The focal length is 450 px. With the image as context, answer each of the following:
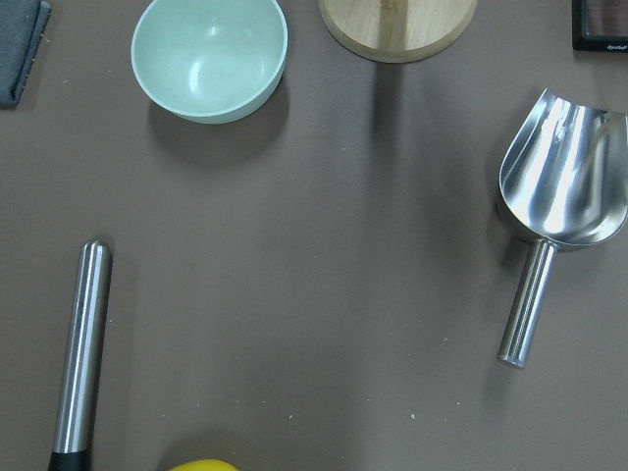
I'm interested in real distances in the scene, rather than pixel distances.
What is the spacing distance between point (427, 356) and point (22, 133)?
43.2 cm

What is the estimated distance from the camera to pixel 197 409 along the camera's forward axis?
1.224 feet

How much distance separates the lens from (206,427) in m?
0.370

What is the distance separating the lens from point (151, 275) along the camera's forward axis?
401mm

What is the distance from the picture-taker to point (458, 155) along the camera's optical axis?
397 millimetres

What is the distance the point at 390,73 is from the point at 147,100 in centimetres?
23.2

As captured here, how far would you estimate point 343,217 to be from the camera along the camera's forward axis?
1.296 ft

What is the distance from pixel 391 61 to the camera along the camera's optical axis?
0.419m

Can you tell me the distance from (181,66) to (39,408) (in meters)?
0.326

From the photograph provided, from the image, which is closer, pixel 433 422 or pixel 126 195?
pixel 433 422

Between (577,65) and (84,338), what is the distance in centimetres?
48.8

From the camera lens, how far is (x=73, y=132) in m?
0.437

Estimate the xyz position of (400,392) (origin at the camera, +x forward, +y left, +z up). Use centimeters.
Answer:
(36.1, -6.8, -12.7)

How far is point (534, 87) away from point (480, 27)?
0.076 m

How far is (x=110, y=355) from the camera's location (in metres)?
0.389

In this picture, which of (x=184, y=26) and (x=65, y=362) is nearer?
(x=65, y=362)

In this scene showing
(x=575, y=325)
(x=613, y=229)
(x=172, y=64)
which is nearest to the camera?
(x=613, y=229)

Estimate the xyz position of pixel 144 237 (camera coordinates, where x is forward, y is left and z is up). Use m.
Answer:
(0.408, 0.153, -0.004)

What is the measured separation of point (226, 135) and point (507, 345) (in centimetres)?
29.4

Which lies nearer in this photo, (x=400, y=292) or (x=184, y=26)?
(x=400, y=292)

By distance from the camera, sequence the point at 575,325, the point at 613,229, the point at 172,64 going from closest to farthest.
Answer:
1. the point at 613,229
2. the point at 575,325
3. the point at 172,64

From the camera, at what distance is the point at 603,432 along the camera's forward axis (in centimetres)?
34.2

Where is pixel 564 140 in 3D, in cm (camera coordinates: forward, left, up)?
(37.2, -20.5, 7.7)
